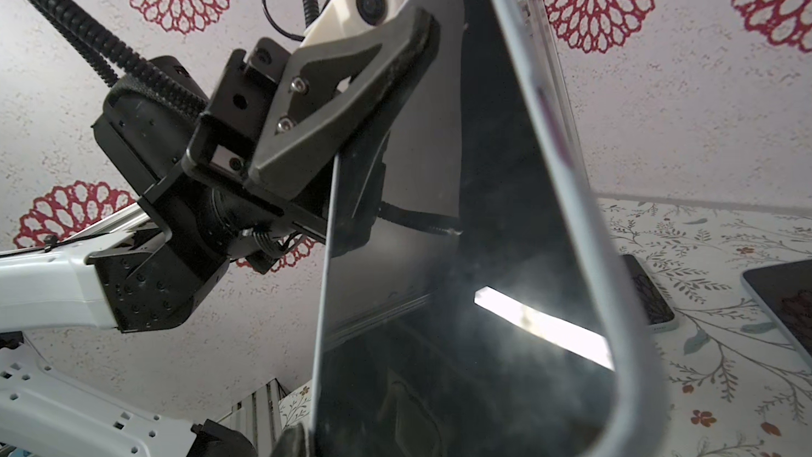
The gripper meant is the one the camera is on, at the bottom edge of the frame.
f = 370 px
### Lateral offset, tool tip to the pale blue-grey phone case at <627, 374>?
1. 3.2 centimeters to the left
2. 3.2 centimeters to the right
2. 3.2 centimeters to the right

